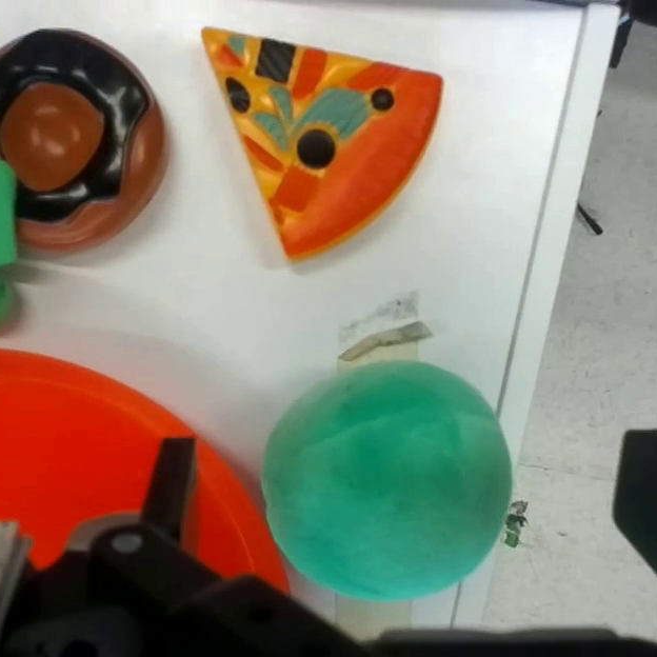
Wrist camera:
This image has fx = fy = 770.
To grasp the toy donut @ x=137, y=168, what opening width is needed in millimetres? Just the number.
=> 43
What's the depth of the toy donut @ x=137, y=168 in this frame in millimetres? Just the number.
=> 215
